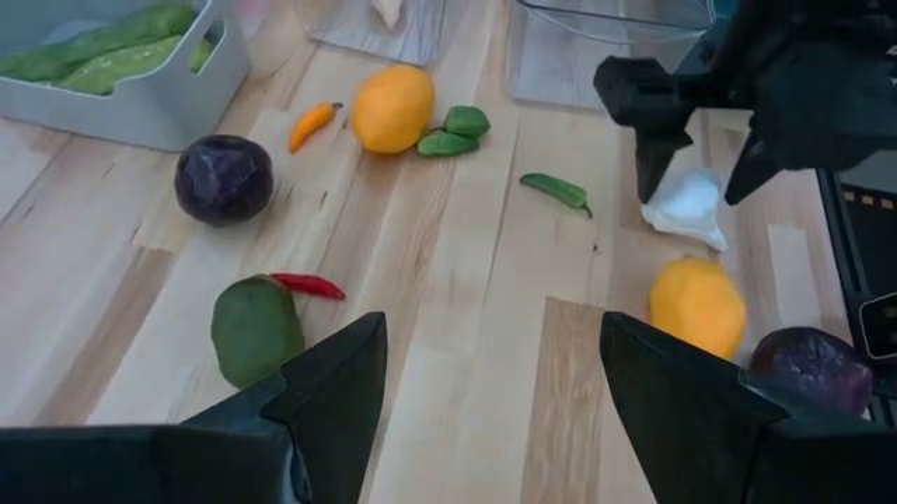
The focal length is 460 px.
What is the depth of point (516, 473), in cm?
27.5
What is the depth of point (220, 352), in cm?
25.4
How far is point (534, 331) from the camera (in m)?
0.318
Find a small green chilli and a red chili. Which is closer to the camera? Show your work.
Small green chilli: at (571, 195), depth ≈ 36.3 cm
Red chili: at (310, 284), depth ≈ 31.2 cm
Depths: 31.2 < 36.3
Closer: red chili
